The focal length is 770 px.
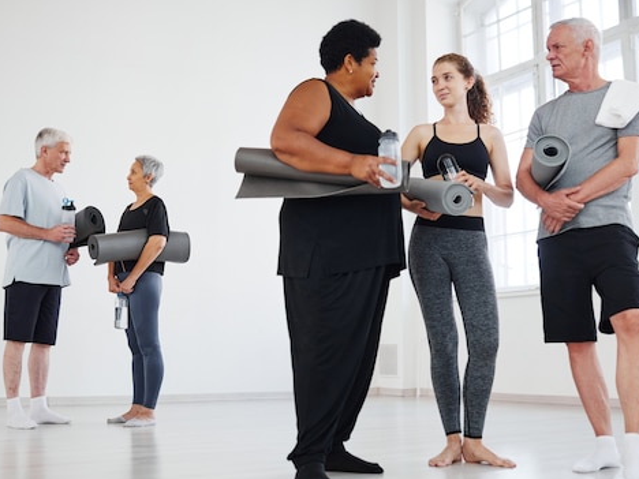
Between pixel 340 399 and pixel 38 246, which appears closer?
pixel 340 399

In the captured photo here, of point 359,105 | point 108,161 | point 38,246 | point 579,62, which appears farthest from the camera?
point 359,105

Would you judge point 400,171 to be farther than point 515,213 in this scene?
No

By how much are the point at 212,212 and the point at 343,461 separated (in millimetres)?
4519

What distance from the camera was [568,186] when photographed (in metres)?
2.38

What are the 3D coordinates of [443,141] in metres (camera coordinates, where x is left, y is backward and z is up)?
(-0.41, -2.58, 0.33)

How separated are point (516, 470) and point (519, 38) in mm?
4900

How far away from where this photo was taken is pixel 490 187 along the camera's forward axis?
2.54 metres

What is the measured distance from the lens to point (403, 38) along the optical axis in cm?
716

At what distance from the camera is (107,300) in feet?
19.9

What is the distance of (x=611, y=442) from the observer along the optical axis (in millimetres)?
2327

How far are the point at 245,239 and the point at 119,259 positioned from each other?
9.21 ft

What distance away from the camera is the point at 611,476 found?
2.16 m

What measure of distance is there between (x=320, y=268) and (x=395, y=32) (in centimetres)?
554

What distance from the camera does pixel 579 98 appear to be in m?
2.42

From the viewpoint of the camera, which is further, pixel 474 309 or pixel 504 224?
pixel 504 224

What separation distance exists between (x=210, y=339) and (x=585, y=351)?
4.46m

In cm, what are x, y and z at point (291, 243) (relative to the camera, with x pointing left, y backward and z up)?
(8, -208, -1)

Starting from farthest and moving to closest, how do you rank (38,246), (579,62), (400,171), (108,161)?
(108,161)
(38,246)
(579,62)
(400,171)

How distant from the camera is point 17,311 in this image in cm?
389

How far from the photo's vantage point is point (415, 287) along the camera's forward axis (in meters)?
2.59

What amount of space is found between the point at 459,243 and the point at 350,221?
1.80 ft

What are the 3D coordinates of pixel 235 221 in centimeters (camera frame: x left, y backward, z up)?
(73, -669, 15)
